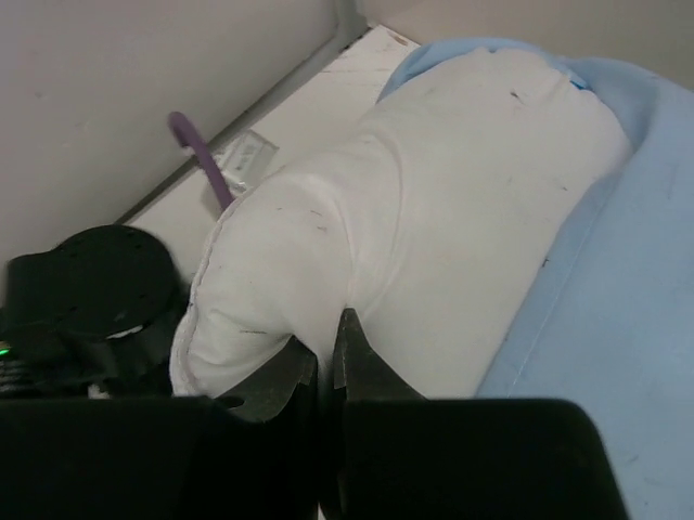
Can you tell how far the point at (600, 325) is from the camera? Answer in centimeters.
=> 19
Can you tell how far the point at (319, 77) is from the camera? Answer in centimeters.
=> 66
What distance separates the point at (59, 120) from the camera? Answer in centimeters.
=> 56
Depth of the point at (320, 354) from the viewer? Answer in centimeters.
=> 10
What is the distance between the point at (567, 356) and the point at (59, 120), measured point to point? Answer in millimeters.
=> 644
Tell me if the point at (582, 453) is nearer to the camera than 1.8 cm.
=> No
